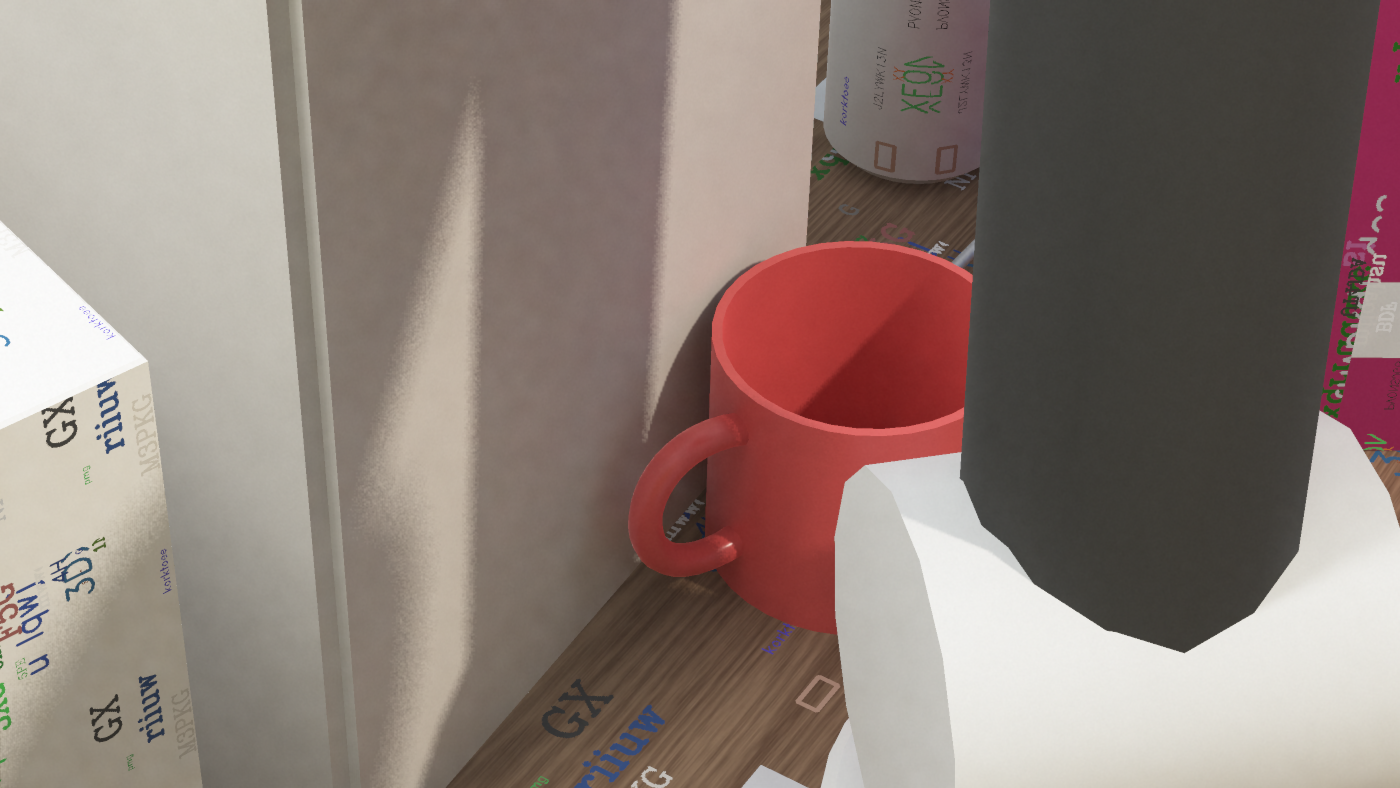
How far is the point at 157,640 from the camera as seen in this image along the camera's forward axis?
0.568 meters

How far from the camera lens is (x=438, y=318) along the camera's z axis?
0.721 meters

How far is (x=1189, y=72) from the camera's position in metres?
0.599

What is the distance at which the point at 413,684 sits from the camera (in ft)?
2.566

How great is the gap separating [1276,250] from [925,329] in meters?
0.277

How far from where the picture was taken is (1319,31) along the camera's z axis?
0.601 m

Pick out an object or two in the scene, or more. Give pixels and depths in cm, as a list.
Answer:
- mug [824,366]: 91.7 cm

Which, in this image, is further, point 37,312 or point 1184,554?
point 1184,554

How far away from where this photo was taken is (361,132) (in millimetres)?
656

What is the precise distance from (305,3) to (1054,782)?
9.81 inches

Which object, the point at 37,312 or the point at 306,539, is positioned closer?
the point at 37,312

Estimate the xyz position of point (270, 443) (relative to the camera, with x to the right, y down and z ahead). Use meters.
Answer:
(-0.102, 0.012, 0.697)

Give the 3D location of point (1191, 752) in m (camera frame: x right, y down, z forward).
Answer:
(0.116, 0.084, 0.691)

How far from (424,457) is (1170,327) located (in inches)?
8.01

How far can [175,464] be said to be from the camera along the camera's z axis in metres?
0.722

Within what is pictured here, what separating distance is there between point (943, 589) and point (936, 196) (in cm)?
37.6

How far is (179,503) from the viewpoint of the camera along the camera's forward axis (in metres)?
0.731

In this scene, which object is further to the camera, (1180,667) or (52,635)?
(1180,667)
